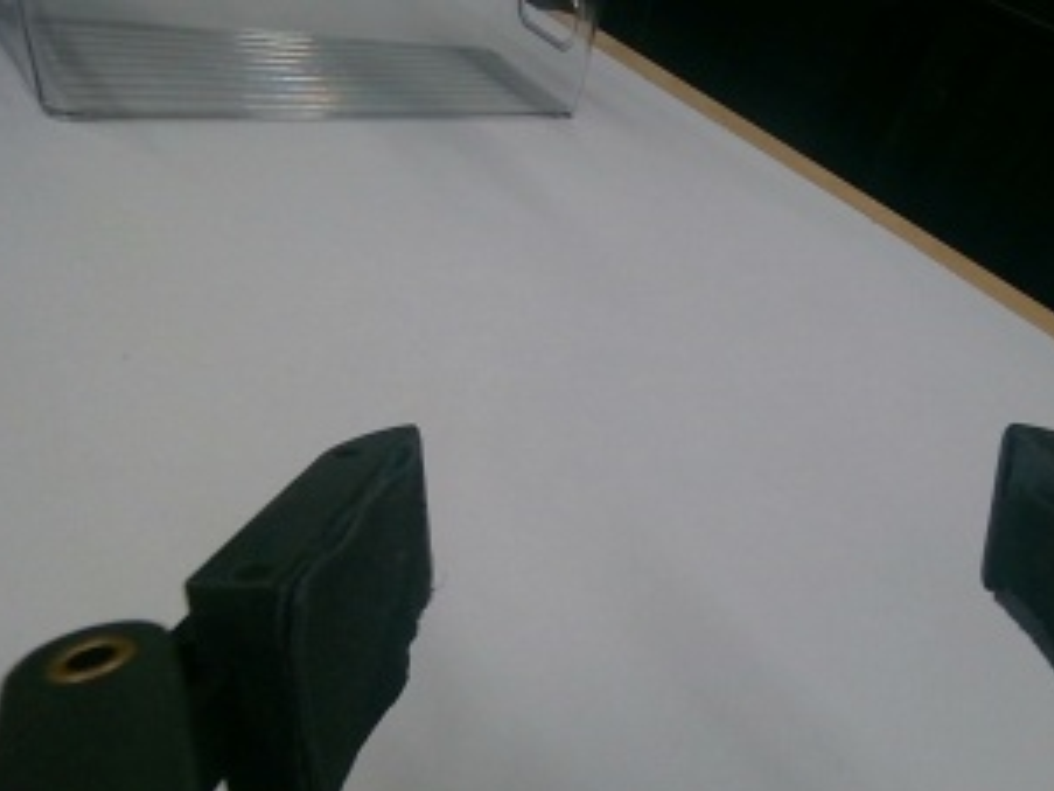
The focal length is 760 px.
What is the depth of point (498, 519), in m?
0.198
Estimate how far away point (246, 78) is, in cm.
33.9
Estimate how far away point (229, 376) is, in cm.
20.9
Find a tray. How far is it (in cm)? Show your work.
Position in the image: (299, 57)
Edges: (22, 61), (590, 61)
Size in the image = 590 - 22 = 568 px
Actual size ≈ 25.4 cm
Depth = focal length * actual size / size in the image = 760 * 25.4 / 568 = 34.0 cm
